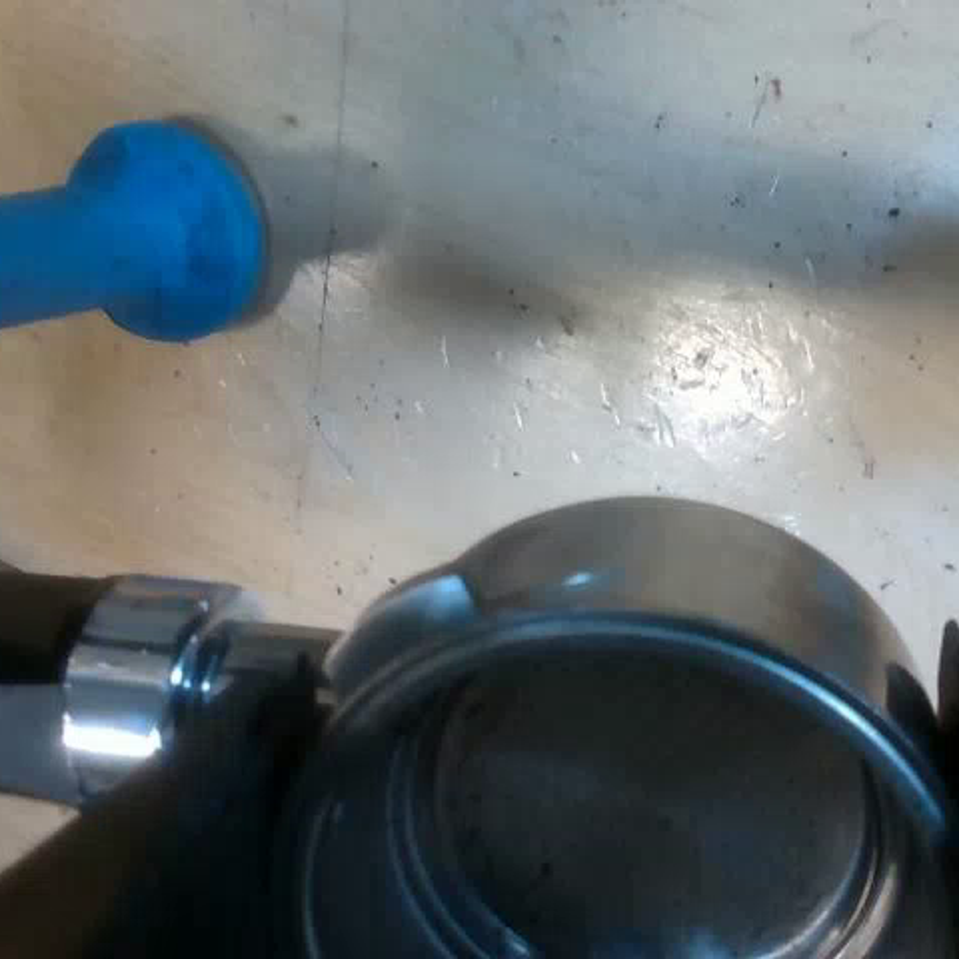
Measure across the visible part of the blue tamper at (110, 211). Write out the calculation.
True size ≈ 4.1 cm
Endpoints: (110, 128), (110, 318)
Size in the image = 318 − 128 = 190 px
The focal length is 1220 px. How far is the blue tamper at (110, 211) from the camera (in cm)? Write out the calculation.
Depth = focal length × true size ÷ size in the image = 1220 × 4.1 ÷ 190 = 26.3 cm
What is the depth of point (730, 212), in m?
0.24
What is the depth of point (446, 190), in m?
0.27
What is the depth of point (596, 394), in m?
0.27
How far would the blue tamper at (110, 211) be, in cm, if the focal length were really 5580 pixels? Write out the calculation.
Depth = focal length × true size ÷ size in the image = 5580 × 4.1 ÷ 190 = 120.4 cm
